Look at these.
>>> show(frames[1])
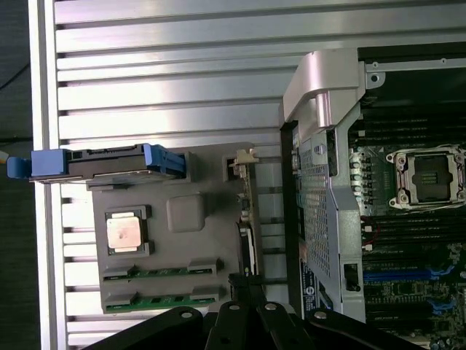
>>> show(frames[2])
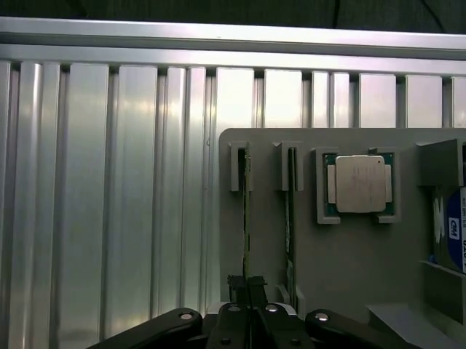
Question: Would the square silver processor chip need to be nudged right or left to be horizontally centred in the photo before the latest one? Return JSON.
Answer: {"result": "right"}

